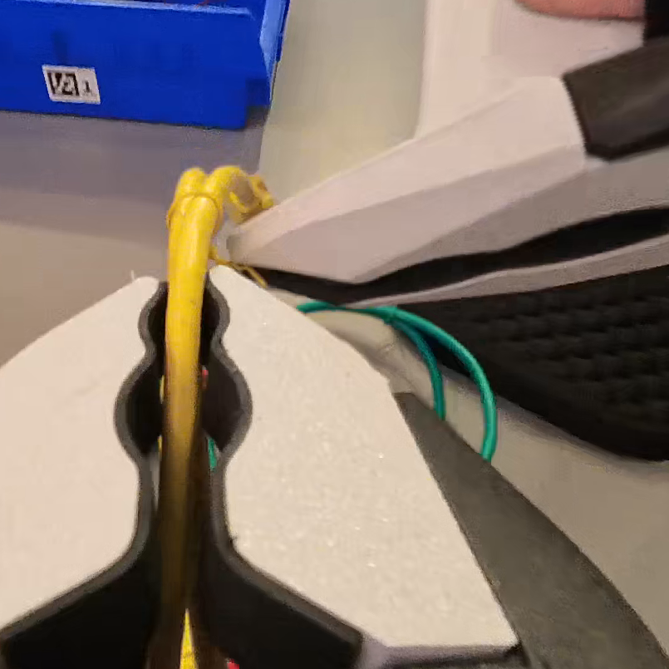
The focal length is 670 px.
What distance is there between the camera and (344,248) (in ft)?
0.401

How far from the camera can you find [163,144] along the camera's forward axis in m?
0.494

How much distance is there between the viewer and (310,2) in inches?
24.67

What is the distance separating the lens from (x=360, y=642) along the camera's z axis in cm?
6.5

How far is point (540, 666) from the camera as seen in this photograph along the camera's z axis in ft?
0.220

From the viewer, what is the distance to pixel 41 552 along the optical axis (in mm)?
66

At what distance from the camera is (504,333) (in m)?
0.412
